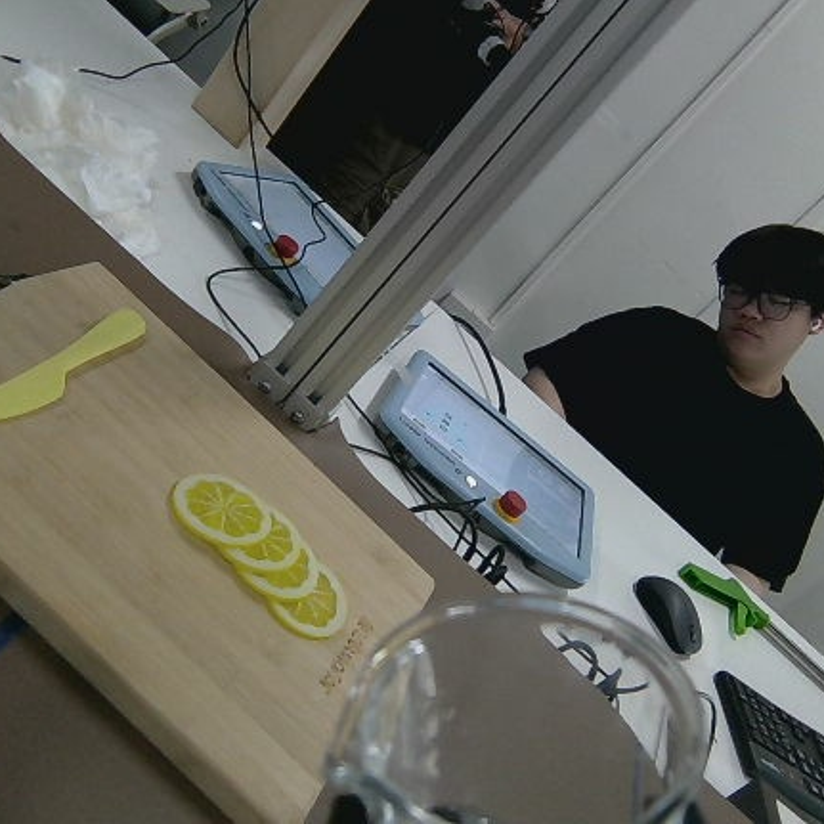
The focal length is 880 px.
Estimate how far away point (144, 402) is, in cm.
54.5
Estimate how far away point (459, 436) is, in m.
1.017
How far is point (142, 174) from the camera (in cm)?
95.0
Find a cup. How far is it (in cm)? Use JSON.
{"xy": [505, 708], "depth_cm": 22.3}
